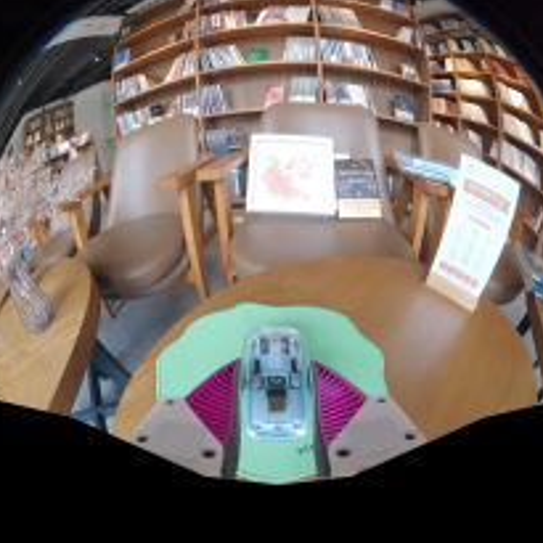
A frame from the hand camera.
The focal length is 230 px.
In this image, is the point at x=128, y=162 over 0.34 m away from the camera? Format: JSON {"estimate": true}
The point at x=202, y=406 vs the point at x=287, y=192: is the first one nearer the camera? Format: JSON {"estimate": true}
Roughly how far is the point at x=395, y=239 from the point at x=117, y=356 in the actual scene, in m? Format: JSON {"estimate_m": 1.180}
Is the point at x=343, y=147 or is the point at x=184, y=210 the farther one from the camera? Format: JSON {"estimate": "point at x=343, y=147"}
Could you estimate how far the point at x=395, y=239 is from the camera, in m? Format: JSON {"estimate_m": 0.612}
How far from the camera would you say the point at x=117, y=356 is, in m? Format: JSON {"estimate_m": 0.818}
